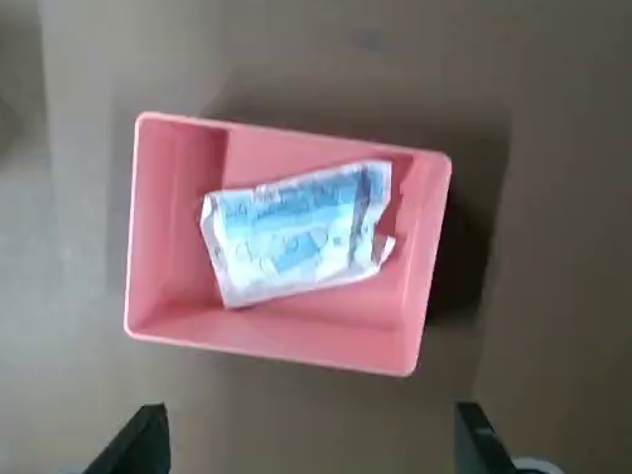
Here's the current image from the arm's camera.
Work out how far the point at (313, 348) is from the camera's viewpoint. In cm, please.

Roughly 55.6 centimetres.

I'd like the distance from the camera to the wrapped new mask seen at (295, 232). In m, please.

The wrapped new mask seen at (295, 232) sits about 0.580 metres away.

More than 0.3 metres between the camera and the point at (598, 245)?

Yes

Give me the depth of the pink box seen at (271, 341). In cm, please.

The pink box seen at (271, 341) sits about 56.2 centimetres away.

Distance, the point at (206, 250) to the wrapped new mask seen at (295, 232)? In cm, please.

Around 12.5 centimetres.

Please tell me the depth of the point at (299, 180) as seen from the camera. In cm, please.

Depth: 58.2 centimetres.

